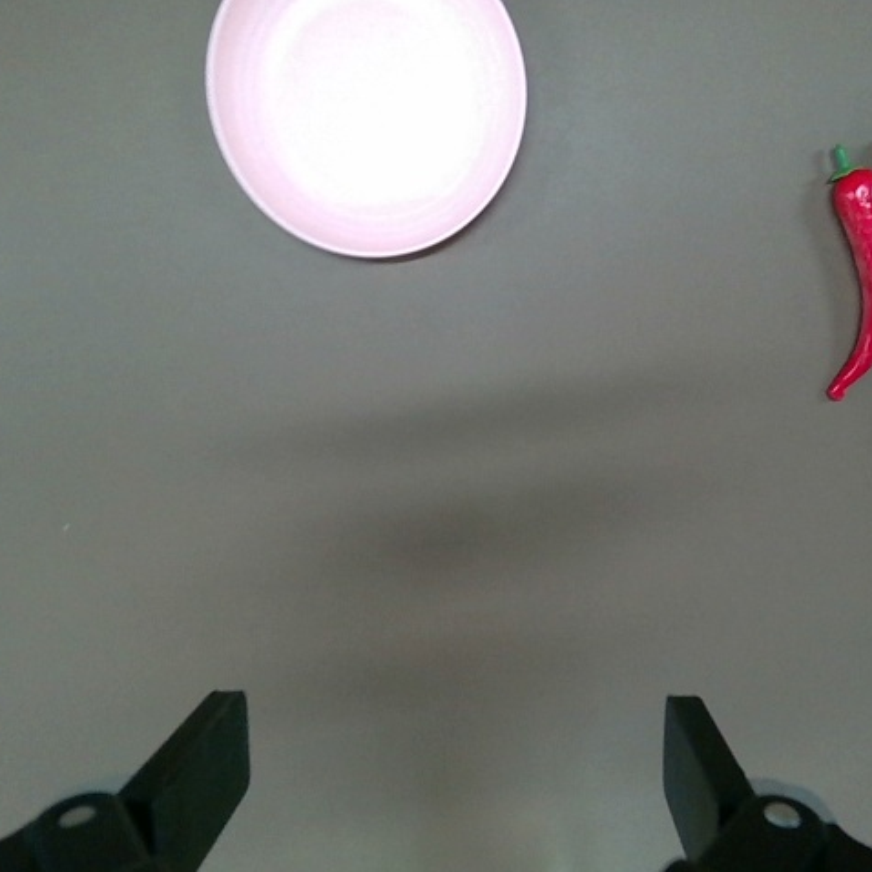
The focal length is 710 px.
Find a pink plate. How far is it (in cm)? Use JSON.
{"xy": [371, 114], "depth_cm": 45.8}
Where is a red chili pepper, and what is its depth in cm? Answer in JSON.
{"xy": [860, 188], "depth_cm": 47.0}
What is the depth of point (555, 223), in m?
0.487
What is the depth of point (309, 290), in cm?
49.1
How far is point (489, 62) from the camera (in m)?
0.449
